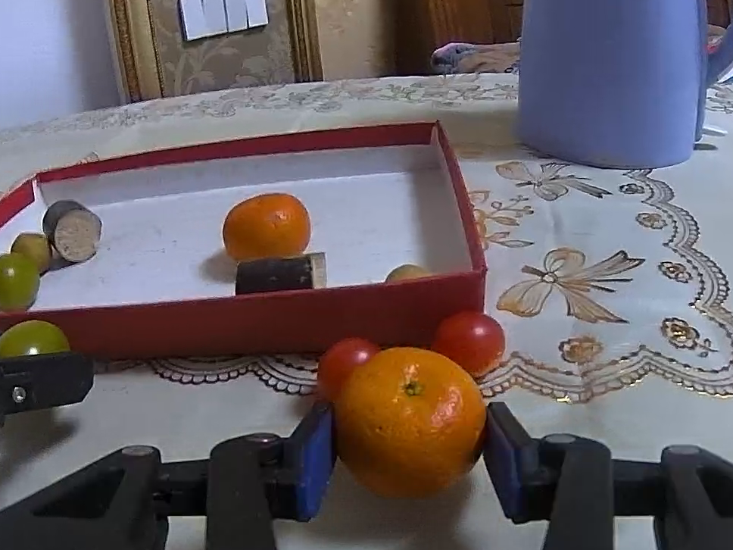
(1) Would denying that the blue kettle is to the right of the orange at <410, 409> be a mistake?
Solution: Yes.
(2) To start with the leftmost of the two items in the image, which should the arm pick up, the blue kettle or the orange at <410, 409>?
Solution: The orange.
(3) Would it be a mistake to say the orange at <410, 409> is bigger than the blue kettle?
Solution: Yes.
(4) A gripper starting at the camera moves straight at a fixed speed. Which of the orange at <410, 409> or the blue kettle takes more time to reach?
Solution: The blue kettle.
